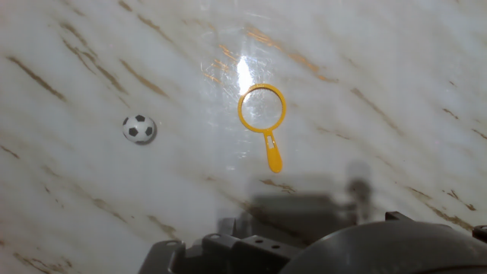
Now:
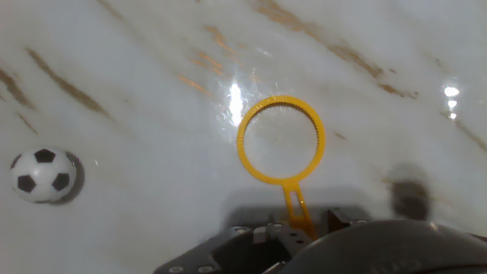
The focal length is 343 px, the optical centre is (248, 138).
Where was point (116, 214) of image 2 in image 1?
[174, 149]
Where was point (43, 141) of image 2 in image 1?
[133, 111]
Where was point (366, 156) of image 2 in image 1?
[309, 115]
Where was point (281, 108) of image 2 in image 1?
[261, 90]
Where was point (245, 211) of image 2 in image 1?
[243, 147]
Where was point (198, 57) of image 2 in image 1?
[215, 62]
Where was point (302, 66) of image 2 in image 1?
[273, 66]
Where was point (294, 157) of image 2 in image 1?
[269, 117]
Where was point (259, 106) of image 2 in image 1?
[250, 89]
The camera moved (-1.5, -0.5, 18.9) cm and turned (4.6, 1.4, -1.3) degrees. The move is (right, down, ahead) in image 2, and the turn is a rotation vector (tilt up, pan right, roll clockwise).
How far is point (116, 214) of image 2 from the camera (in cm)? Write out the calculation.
Match in image 1: (174, 149)
Lens distortion: small
With the camera's turn undone = (174, 149) rotated by (-4.6, -1.4, 1.3) degrees = (164, 175)
Parallax in x = 164 - 116 = 48 px
Pixels from centre = 164 - 248 = -84 px
Depth = (focal length · move right - pixels from centre · move ahead) / parallax = (343 · (-1.5) - (-84) · 18.9) / 48 = (-514.5 - (-1587.6)) / 48 = 1073.1 / 48 = 22.4 cm
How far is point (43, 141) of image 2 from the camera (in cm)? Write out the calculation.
Match in image 1: (133, 111)
Lens distortion: small
With the camera's turn undone = (133, 111) rotated by (-4.6, -1.4, 1.3) degrees = (124, 136)
Parallax in x = 124 - 43 = 81 px
Pixels from centre = 124 - 248 = -124 px
Depth = (focal length · move right - pixels from centre · move ahead) / parallax = (343 · (-1.5) - (-124) · 18.9) / 81 = (-514.5 - (-2343.6)) / 81 = 1829.1 / 81 = 22.6 cm
